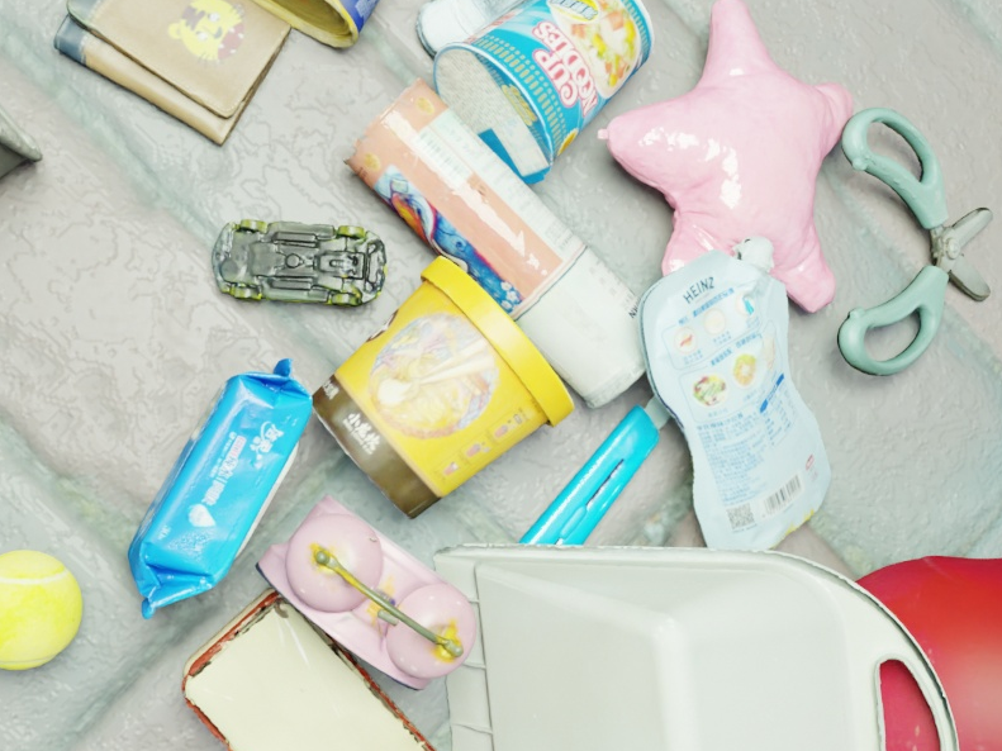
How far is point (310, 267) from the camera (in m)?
0.68
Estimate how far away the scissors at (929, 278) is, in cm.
74.4
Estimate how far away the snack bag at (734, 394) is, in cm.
69.8
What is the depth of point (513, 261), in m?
0.66
